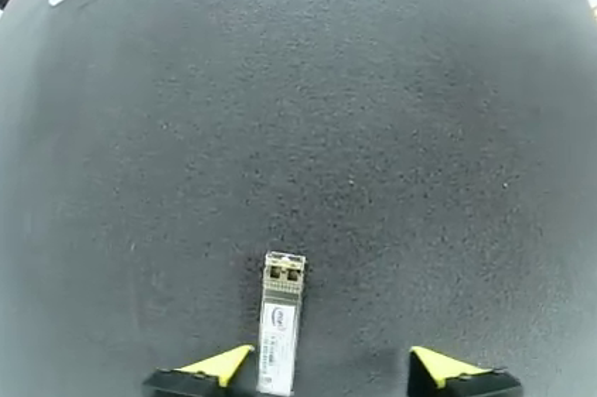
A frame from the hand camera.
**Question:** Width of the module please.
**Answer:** 1.5 centimetres

